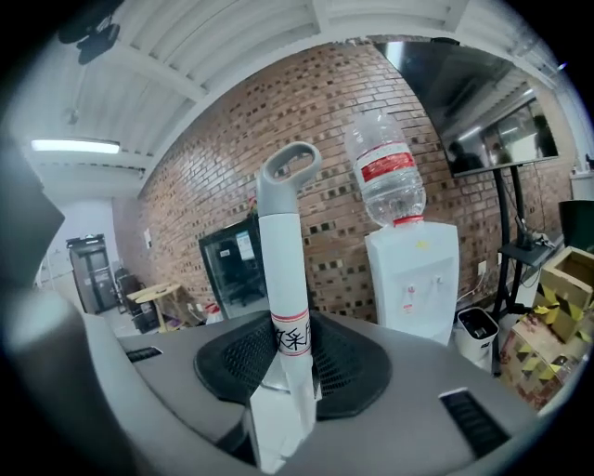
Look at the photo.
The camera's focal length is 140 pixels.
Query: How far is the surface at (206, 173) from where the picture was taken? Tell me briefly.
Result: Roughly 114.1 centimetres.
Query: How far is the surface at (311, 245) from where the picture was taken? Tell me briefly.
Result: Roughly 93.2 centimetres.
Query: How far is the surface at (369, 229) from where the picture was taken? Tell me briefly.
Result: Roughly 80.8 centimetres.
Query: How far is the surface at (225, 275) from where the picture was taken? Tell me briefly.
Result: Roughly 62.5 centimetres.
